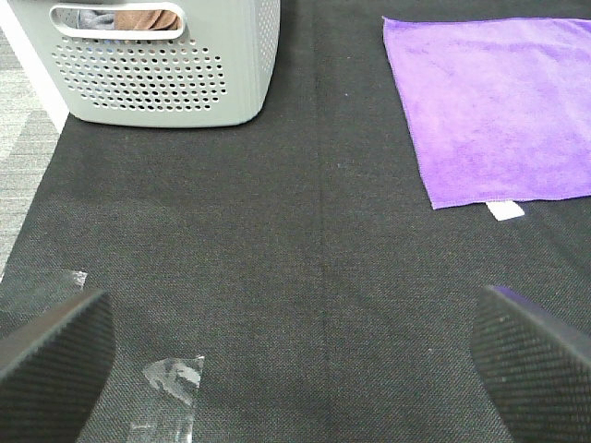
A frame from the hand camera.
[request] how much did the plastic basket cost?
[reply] i can't tell what the basket cost from a photo.
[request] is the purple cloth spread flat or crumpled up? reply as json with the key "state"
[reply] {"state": "spread flat"}
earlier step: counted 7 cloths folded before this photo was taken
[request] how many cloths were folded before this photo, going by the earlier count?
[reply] the earlier count was 7 cloths folded.
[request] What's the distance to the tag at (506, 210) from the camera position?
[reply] Approx. 15.5 inches
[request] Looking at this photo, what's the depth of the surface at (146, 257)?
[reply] Approx. 14.4 inches
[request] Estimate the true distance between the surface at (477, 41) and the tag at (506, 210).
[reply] Approx. 9.6 inches
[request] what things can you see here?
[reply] there's a light grey basket with some cloths in it, a purple cloth with a white tag, a black fabric surface with bits of clear tape, and two gripper fingers.
